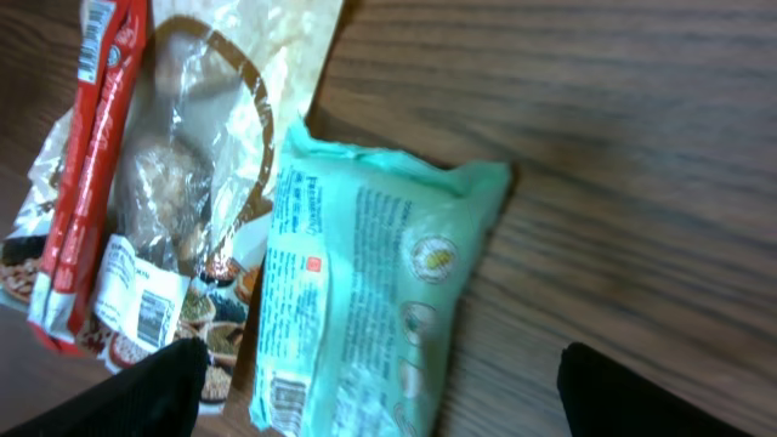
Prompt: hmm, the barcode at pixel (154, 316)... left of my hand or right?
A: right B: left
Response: B: left

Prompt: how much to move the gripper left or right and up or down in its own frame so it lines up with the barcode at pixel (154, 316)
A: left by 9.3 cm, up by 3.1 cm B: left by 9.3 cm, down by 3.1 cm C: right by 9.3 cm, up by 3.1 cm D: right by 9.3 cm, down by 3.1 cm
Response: B: left by 9.3 cm, down by 3.1 cm

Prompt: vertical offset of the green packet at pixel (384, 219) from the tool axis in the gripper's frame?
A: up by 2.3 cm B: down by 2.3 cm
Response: A: up by 2.3 cm

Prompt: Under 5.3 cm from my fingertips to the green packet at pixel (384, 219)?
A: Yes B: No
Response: A: Yes

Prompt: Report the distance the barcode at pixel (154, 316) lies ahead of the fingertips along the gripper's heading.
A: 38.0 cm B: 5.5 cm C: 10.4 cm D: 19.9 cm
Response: B: 5.5 cm

